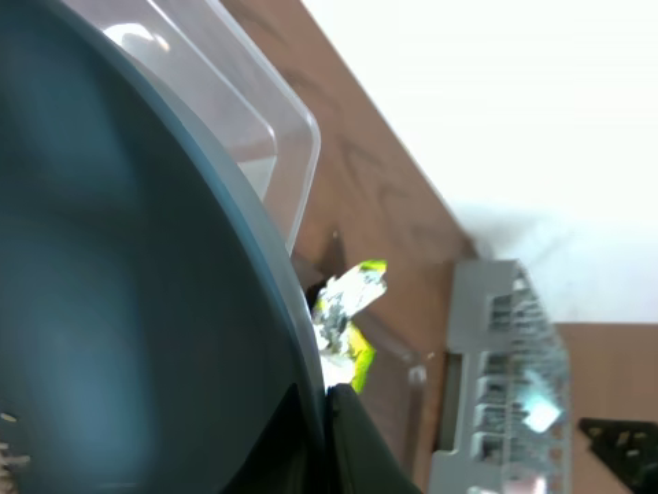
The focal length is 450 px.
Figure out whether the point at <320, 452> or the point at <573, 158> is nearer the camera. The point at <320, 452>.
Do you think the point at <315, 70> or the point at <129, 378> is closer to the camera? The point at <129, 378>.
Tell me how far it is between the point at <315, 70> and the point at <573, 158>. Roughly is fine. Don't use digits. Fifteen inches.
Give me the direct distance from the point at <417, 327> to the point at <129, 378>. Roughly is fine. Don't use digits. Twenty-two inches.
What's the depth to the point at <427, 327>? Roughly is fine. Don't use digits. Twenty-seven inches.
Is the gap between the camera and the point at <358, 33> smaller than 30 inches? Yes.
What is the distance between the camera and the point at <417, 327>? Roughly is fine. Don't use digits. Twenty-six inches.
How far is the point at <320, 452> away from the point at <427, 327>? Roughly is fine. Don't use digits. Twenty-five inches.
